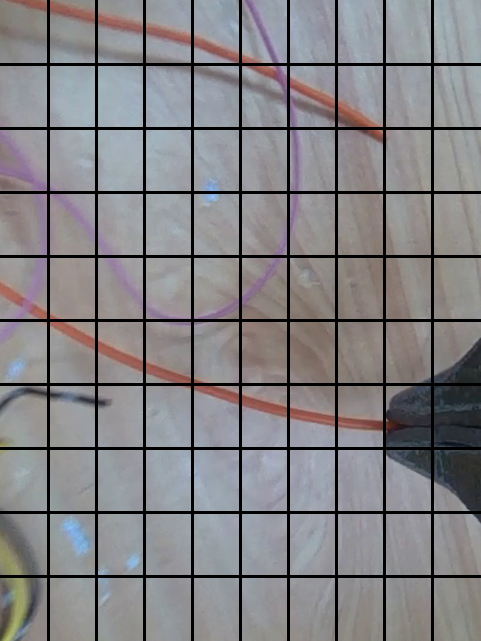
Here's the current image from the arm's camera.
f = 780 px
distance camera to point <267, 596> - 6.9 in
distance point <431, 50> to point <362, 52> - 0.6 in
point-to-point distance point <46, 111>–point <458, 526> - 5.1 in
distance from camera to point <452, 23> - 7.1 in
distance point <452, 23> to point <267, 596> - 5.4 in
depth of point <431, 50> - 7.0 in
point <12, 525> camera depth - 6.5 in
